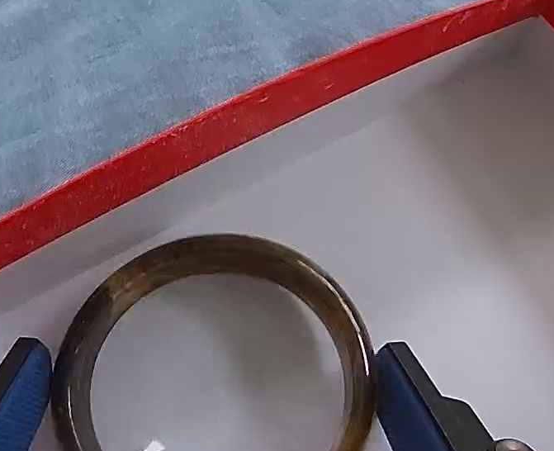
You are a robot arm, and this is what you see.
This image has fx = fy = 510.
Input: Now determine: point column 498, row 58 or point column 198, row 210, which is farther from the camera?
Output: point column 498, row 58
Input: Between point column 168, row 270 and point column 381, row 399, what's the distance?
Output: around 0.059 m
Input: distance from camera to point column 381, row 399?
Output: around 0.110 m
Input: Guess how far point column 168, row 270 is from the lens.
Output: around 0.119 m
